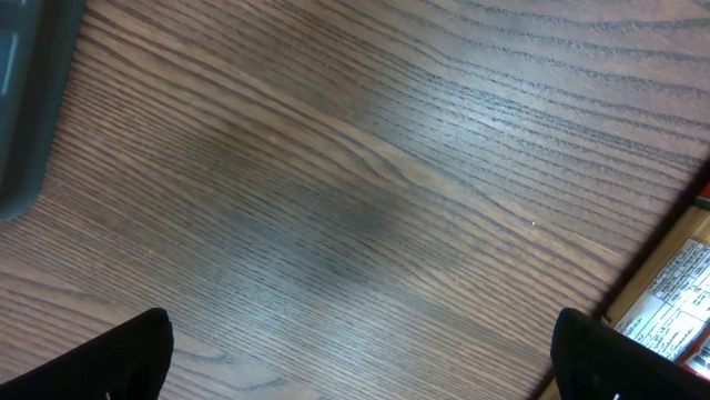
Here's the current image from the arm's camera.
Compute the norm of the vector from the surface at (53, 352) to the surface at (303, 333). Use centimetres. Number only. -> 16.7
Compute the norm of the vector from the surface at (155, 108) to the surface at (429, 231). Use centimetres. Number only. -> 16.5
Compute the norm of the vector from the surface at (645, 327) to the surface at (163, 287). Use centimetres. Number only. -> 26.9
Estimate how far from the lens the surface at (155, 108) is. Use centimetres. Number only. -> 19.3
Give the depth of the surface at (303, 333) relative to the camera. Use centimetres. Number only. -> 22.3
Next: the surface at (645, 327) or the surface at (163, 287), which is closer to the camera? -> surface at (645, 327)
Give me the depth of the surface at (429, 231). Use centimetres. Number only. -> 20.4
How far away from the viewer does the surface at (53, 352) sit in centimetres? Number only. -> 23.4
